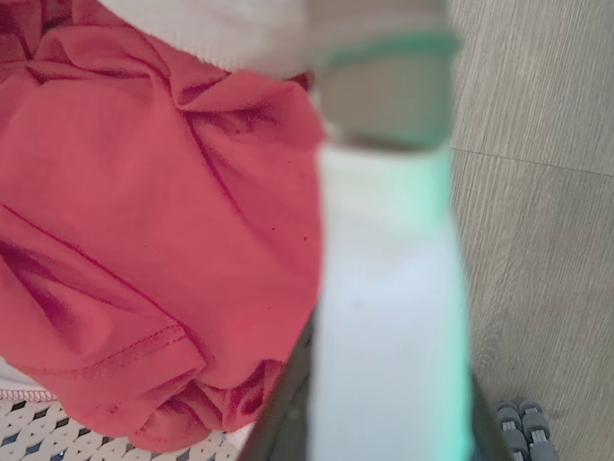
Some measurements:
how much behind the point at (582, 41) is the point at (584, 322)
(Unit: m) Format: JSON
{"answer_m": 0.051}
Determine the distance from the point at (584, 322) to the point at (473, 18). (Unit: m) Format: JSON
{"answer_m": 0.294}
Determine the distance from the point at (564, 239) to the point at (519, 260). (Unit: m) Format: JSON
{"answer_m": 0.044}
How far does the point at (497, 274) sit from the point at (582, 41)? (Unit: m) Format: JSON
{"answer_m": 0.216}
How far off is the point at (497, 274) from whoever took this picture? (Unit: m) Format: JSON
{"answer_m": 0.394}
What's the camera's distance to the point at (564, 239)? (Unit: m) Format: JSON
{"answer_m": 0.371}
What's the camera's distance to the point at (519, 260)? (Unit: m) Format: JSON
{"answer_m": 0.386}
